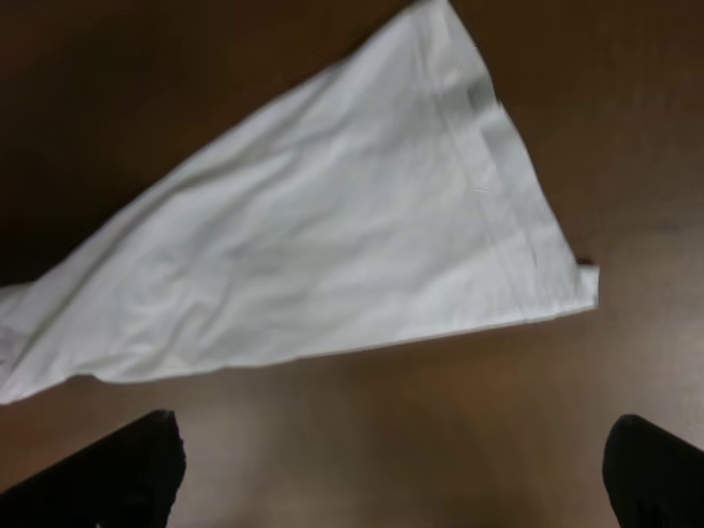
1. does the gripper need to shift right to line up with the white fabric at pixel x=349, y=232
(yes/no)
no
2. For this image, determine the depth of the white fabric at pixel x=349, y=232. (in cm) Tell me briefly.
35.9 cm or so.
